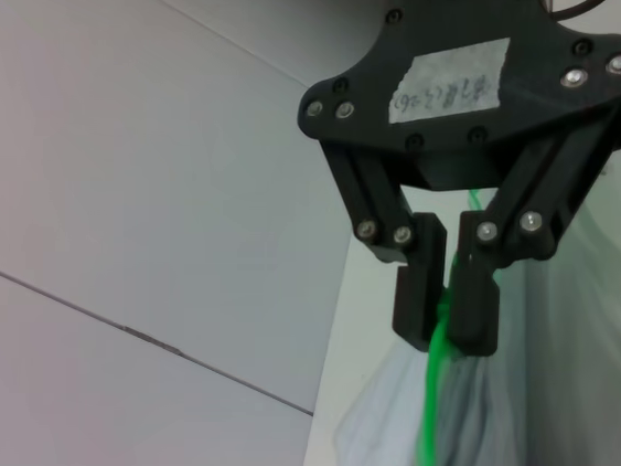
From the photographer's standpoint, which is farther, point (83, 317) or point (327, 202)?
point (327, 202)

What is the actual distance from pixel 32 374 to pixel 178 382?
10.4cm

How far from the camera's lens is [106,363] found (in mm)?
498

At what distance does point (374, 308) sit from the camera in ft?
1.778

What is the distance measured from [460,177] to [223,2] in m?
0.656

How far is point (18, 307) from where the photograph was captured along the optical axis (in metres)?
0.488

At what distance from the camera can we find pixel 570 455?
0.956 ft

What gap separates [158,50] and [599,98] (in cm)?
60.1

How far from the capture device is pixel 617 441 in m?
0.272

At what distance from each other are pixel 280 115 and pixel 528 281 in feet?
1.374

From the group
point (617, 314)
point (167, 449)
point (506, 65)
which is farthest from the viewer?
point (167, 449)

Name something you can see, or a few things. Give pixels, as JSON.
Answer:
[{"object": "zipper", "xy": [427, 434]}, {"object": "bag", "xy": [491, 445]}]

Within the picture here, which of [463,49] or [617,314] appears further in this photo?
[617,314]

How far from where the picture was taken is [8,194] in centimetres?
52.7

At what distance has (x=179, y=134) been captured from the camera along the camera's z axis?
25.46 inches

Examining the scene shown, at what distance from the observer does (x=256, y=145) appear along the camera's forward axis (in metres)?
0.690

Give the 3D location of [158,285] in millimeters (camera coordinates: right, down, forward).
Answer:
(-125, 43, 553)

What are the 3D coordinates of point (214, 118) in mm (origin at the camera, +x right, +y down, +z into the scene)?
(-97, -115, 680)
